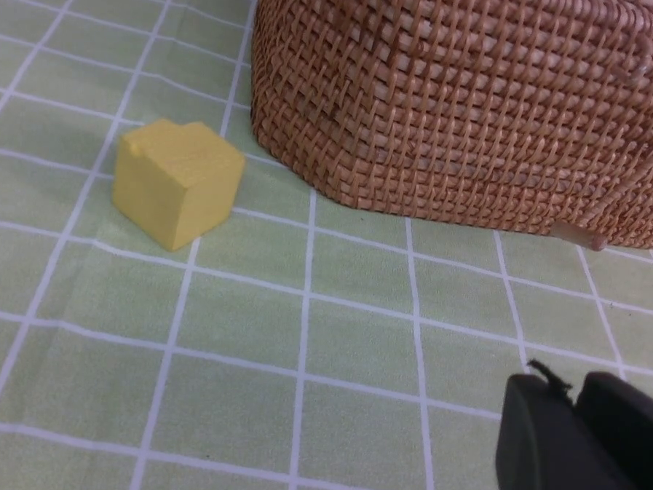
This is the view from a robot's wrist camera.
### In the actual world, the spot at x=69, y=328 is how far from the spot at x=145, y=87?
14.7cm

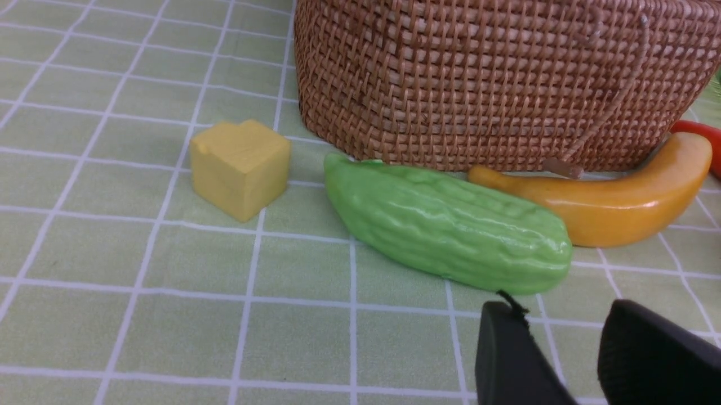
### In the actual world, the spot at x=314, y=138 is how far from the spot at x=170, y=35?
14.0cm

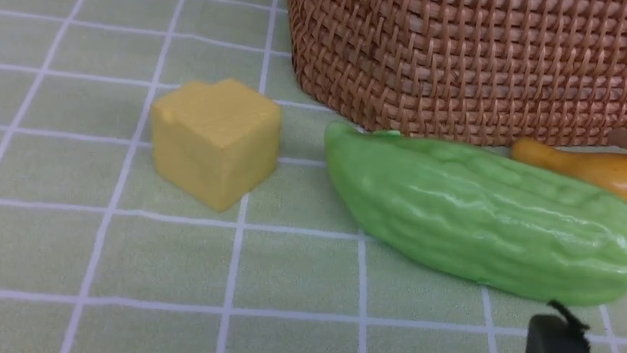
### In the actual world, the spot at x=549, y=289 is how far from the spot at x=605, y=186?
5.1cm

